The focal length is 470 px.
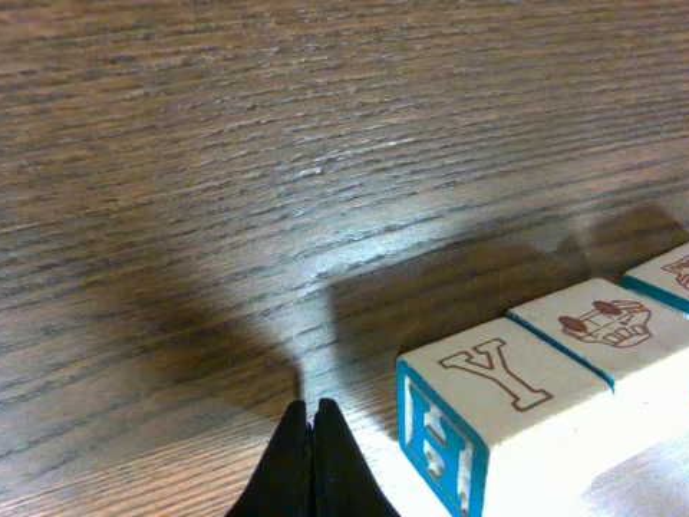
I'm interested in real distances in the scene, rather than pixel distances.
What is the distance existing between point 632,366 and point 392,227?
56 millimetres

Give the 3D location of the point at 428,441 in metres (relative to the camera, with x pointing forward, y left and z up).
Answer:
(0.101, -0.018, -0.039)

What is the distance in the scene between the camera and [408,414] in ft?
0.349

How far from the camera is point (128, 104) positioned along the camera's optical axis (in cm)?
6.4

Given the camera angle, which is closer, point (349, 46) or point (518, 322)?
point (349, 46)

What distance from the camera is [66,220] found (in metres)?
0.066

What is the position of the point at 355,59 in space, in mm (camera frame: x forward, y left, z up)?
(76, -2, 33)

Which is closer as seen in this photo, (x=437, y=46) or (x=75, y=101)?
(x=75, y=101)

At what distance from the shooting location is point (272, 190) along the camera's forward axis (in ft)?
0.257

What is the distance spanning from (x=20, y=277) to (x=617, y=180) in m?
0.128

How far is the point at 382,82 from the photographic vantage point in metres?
0.080

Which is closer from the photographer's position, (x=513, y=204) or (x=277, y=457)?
(x=277, y=457)

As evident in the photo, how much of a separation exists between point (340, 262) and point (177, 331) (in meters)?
0.033

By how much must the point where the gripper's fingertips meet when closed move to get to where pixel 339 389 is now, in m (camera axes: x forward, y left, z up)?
(0.008, -0.005, 0.005)

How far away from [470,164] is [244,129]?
0.153 ft

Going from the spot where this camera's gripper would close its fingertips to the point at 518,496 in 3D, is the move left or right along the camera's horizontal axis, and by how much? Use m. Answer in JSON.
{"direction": "right", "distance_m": 0.040}

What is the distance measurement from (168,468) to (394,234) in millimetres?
65

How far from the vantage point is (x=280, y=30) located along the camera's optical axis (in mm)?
69

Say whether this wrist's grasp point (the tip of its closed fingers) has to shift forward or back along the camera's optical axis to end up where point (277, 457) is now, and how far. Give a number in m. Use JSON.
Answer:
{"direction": "back", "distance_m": 0.025}

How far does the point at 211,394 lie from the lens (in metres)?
0.088

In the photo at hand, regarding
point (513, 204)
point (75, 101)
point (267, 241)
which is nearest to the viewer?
point (75, 101)

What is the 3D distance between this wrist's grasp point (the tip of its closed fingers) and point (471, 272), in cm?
4.8

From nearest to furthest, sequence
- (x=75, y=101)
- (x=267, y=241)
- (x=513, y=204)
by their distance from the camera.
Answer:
(x=75, y=101) < (x=267, y=241) < (x=513, y=204)

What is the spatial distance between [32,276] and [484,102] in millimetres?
84

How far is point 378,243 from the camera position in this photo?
9.2cm

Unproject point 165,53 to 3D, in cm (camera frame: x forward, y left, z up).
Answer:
(6.4, 2.5, 2.9)

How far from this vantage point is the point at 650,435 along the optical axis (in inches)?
4.32
